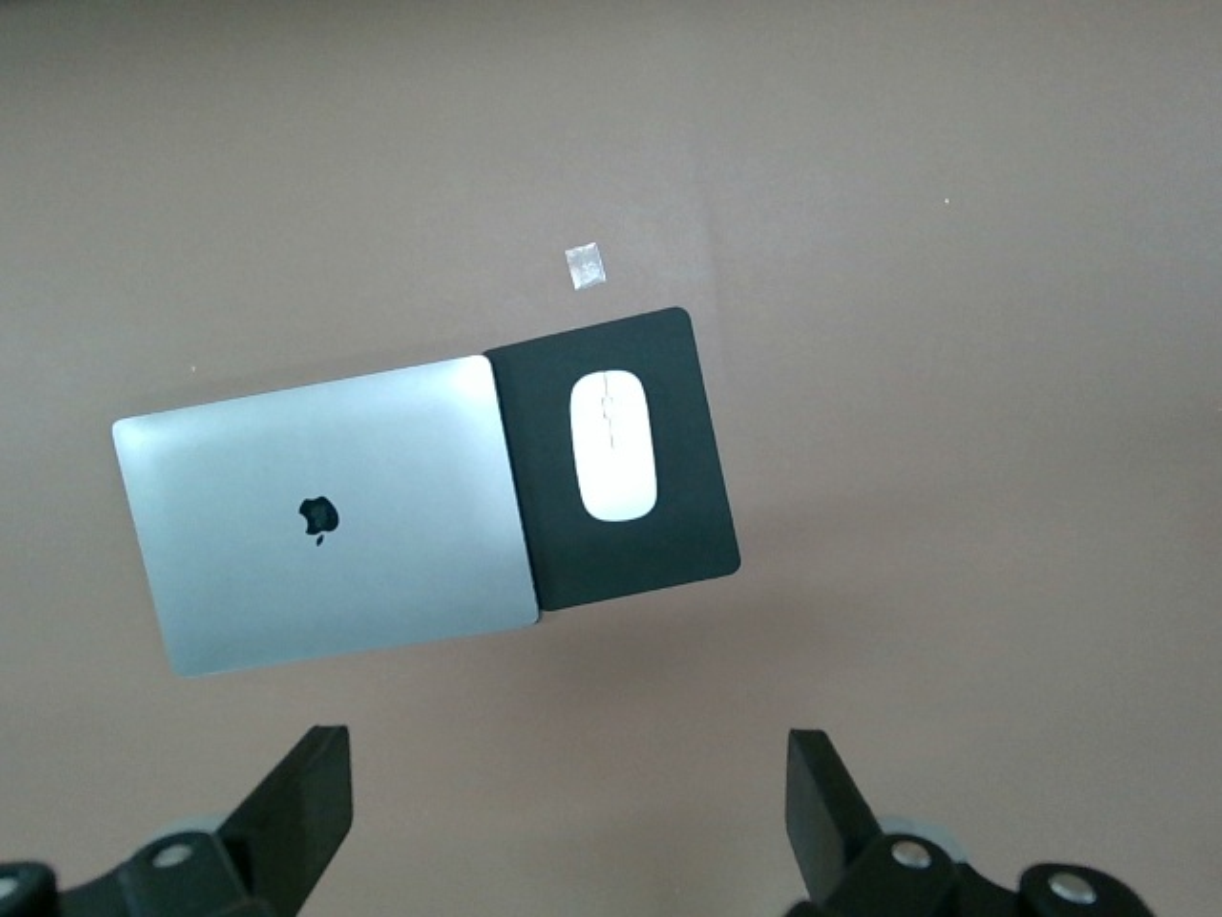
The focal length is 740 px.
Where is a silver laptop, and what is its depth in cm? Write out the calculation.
Position in the image: (333, 516)
Edge pixels: (144, 554), (512, 488)
Apparent size = √((512 - 144)² + (554 - 488)²) = 374 px
Actual size ≈ 29.8 cm
Depth = focal length · actual size / apparent size = 740 · 29.8 / 374 = 59.0 cm
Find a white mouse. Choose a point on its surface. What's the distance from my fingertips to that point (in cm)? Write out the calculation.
Where the fingertips would meet: pixel (570, 746), depth ≈ 16.4 cm
White mouse: pixel (608, 411), depth ≈ 55.5 cm
Ahead = object depth - fingertip depth = 55.5 - 16.4 = 39.1 cm
Right of the fingertips ≈ 0.4 cm
Down from the fingertips ≈ -10.3 cm
Straight-line distance = √(ahead² + right² + down²) = √(39.1² + 0.4² + (-10.3)²) = 40.4 cm
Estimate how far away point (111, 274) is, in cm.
56.3
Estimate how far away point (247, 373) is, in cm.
56.7
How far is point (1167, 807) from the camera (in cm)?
57.5
